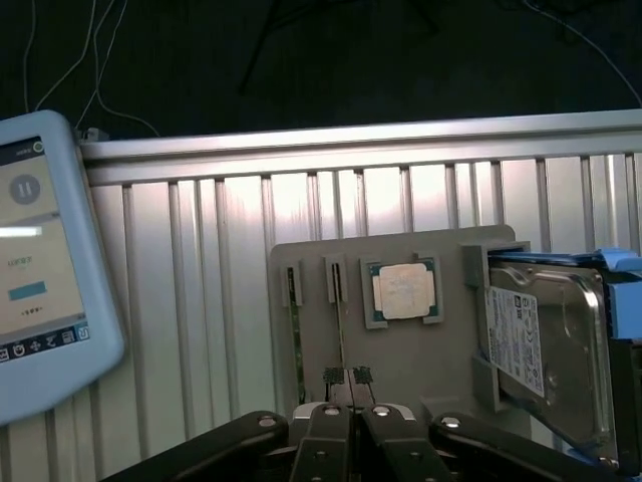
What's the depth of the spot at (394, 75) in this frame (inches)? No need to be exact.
46 in.
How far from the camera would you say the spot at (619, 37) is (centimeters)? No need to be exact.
119 cm.
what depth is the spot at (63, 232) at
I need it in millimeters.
304 mm.
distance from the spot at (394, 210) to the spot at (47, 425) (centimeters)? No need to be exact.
35 cm.
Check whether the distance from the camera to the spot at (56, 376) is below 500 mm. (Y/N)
Y.
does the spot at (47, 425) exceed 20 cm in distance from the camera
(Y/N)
Y.
